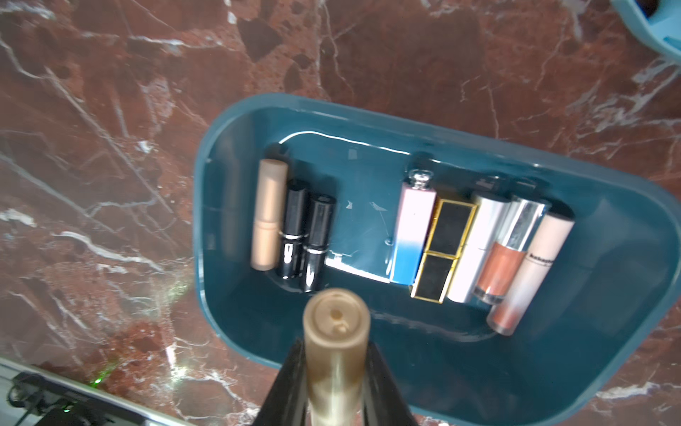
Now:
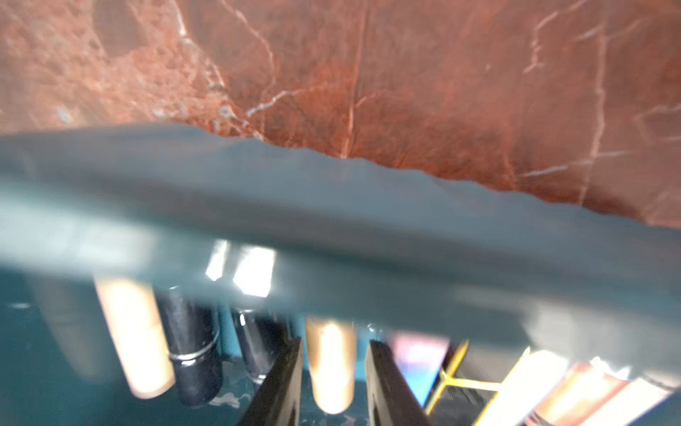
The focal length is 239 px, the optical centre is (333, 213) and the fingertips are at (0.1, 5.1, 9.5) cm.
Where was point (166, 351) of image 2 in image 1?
[279, 231]
